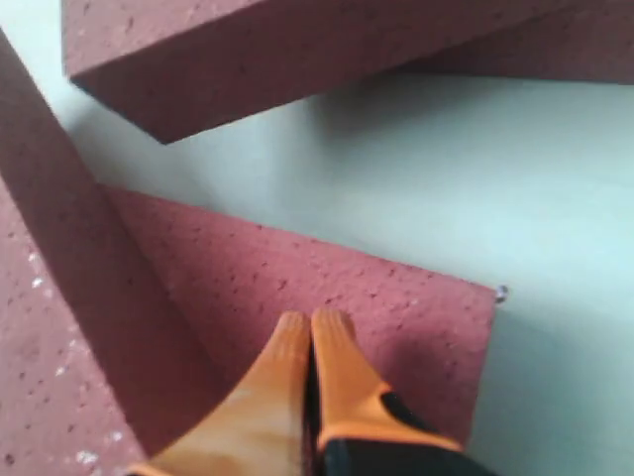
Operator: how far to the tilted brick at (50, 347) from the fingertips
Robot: ~61 mm.
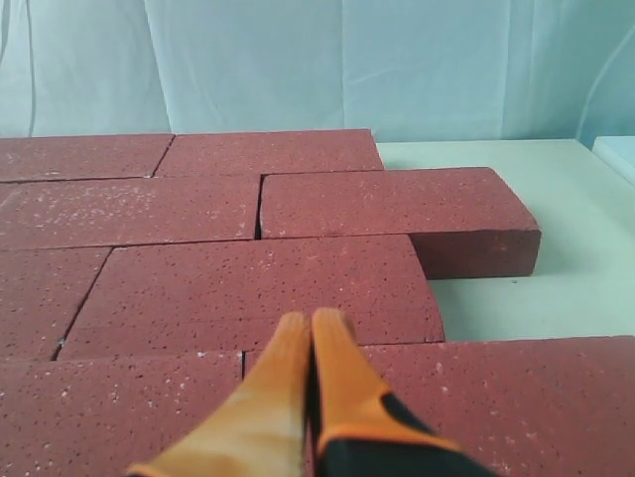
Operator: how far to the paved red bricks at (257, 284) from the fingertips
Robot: ~233 mm.
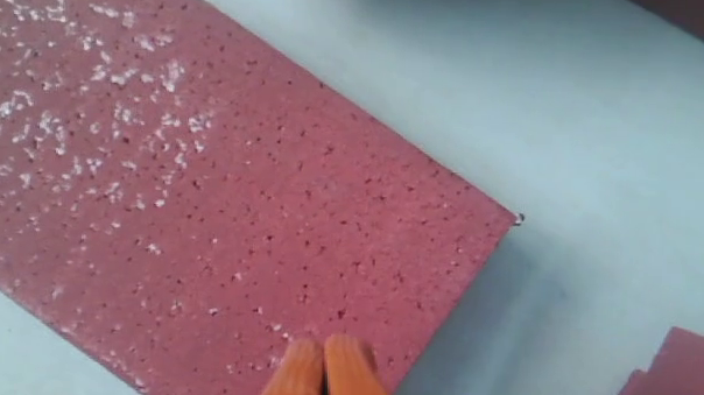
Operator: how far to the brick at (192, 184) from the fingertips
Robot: ~94 mm.
